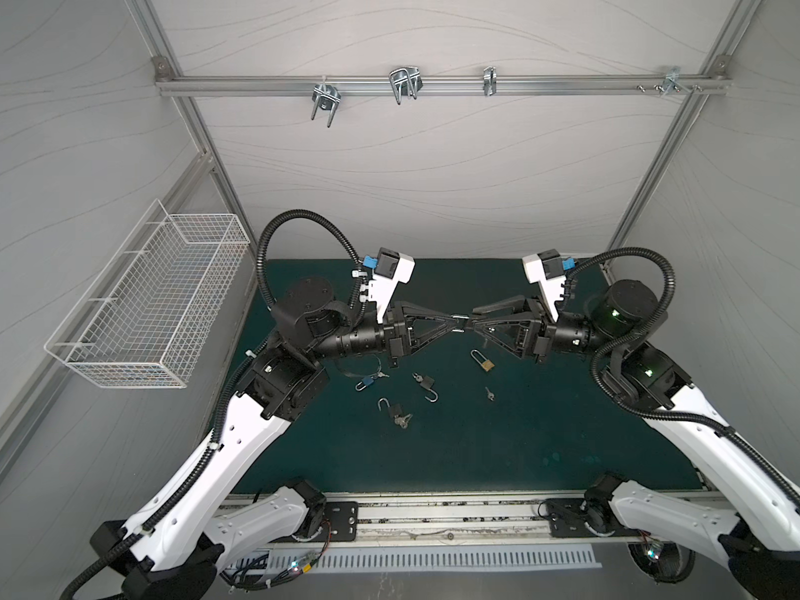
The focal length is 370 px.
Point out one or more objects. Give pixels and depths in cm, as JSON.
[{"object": "black padlock open shackle", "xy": [427, 382], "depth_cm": 94.8}, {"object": "brass padlock", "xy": [485, 363], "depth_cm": 98.0}, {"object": "aluminium base rail", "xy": [330, 511], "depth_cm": 76.1}, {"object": "black padlock with keys", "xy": [396, 410], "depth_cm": 89.8}]
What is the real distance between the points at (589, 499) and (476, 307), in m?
0.451
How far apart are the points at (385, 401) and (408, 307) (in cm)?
48.3
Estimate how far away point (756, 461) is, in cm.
41.2
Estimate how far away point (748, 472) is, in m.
0.412
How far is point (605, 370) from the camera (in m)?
0.480
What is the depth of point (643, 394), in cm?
45.7
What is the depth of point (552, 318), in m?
0.490
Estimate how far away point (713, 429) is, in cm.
43.1
